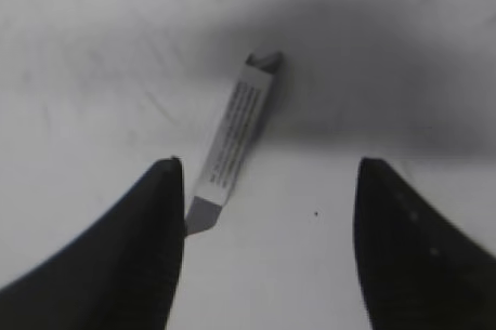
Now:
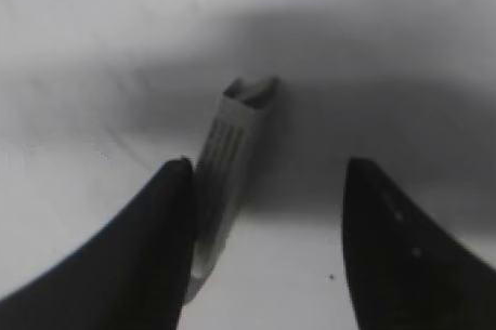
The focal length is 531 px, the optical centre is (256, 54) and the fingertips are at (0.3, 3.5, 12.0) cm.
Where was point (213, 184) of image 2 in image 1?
[236, 133]
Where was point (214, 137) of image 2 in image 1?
[238, 96]
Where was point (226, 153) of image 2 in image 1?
[247, 107]
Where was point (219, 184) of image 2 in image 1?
[240, 133]
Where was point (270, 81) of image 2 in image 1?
[276, 56]
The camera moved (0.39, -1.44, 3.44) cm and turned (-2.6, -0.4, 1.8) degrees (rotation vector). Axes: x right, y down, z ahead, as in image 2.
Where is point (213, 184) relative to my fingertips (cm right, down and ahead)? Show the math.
Match in image 1: (236, 133)
Lens distortion: small
With the camera's turn undone = (236, 133) rotated by (2.6, 0.4, -1.8) degrees = (242, 109)
Parallax in y = 109 − 184 = -75 px
Pixels from centre = 109 − 54 = 55 px
Depth = (focal length × move down − pixels from centre × move ahead) / parallax = (531 × (-1.44) − 55 × 3.44) / (-75) = (-764.64 − 189.2) / (-75) = -953.84 / (-75) = 12.7 cm
Right of the camera = (x − centre x) × depth / focal length = (213 − 256) × 12.7 / 531 = -1.0 cm
Down from the camera = (y − centre y) × depth / focal length = (184 − 54) × 12.7 / 531 = 3.1 cm
From the fingertips = (right, down, depth) − fingertips = (-1.0, 3.1, 12.7) − (0.3, 3.5, 12.0) = (-1.3, -0.4, 0.7) cm
Would closing now pinch that exact spot? maybe
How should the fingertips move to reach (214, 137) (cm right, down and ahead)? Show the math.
Match in image 1: (238, 96)
Lens distortion: small
With the camera's turn undone = (238, 96) rotated by (2.6, 0.4, -1.8) degrees = (243, 72)
Parallax in y = 72 − 137 = -65 px
Pixels from centre = 72 − 54 = 18 px
Depth = (focal length × move down − pixels from centre × move ahead) / parallax = (531 × (-1.44) − 18 × 3.44) / (-65) = (-764.64 − 61.92) / (-65) = -826.56 / (-65) = 12.7 cm
Right of the camera = (x − centre x) × depth / focal length = (214 − 256) × 12.7 / 531 = -1.0 cm
Down from the camera = (y − centre y) × depth / focal length = (137 − 54) × 12.7 / 531 = 2.0 cm
From the fingertips = (right, down, depth) − fingertips = (-1.0, 2.0, 12.7) − (0.3, 3.5, 12.0) = (-1.3, -1.5, 0.7) cm
Would closing now pinch that exact spot? maybe
